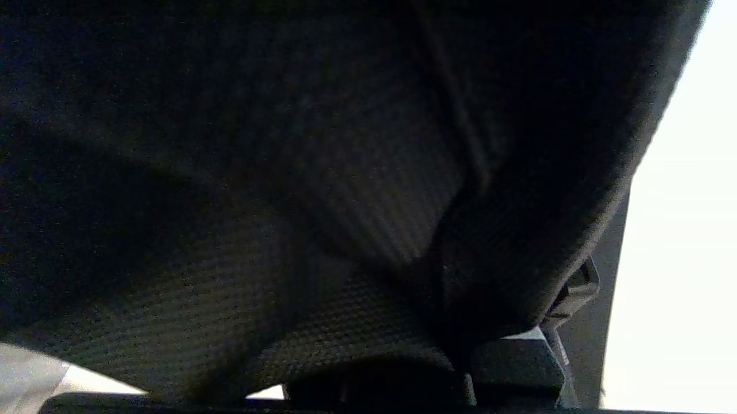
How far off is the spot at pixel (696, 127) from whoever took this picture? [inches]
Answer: 11.9 in, roughly.
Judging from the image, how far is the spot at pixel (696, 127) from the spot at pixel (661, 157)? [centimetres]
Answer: They're about 4.3 cm apart.
